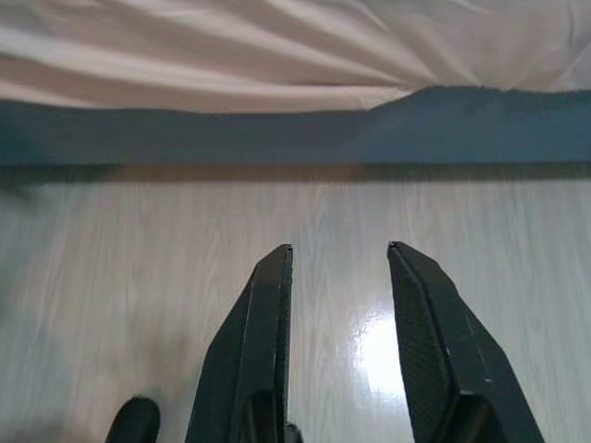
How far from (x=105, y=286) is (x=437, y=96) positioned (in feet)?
1.927

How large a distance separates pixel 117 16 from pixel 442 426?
0.416m

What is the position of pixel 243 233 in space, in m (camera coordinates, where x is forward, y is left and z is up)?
(0.747, 0.090, -0.020)

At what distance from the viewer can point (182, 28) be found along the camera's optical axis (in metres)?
0.388

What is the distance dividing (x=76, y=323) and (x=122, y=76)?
45.6 cm

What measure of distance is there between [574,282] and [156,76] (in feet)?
2.276

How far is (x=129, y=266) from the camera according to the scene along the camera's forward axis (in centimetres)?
73.7

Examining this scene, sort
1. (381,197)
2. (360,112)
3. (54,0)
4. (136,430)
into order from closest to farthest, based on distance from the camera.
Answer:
(54,0), (360,112), (136,430), (381,197)

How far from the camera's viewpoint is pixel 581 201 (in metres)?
0.745

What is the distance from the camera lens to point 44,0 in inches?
14.46

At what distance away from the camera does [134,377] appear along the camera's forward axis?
2.249ft

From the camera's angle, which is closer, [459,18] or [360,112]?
[459,18]

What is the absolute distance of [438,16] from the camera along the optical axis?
1.249 ft

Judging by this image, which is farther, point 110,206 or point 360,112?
point 110,206

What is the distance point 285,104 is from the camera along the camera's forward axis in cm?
46.7

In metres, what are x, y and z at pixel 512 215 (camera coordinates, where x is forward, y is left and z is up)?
(0.740, -0.370, 0.010)

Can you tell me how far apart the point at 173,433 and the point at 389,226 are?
0.466 m

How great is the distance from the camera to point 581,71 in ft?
1.424

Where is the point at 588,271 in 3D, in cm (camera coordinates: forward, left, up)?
(70.9, -47.6, -8.0)

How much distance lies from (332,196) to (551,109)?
1.177ft

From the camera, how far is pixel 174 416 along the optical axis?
669mm

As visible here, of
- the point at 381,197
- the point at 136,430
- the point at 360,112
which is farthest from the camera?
the point at 381,197
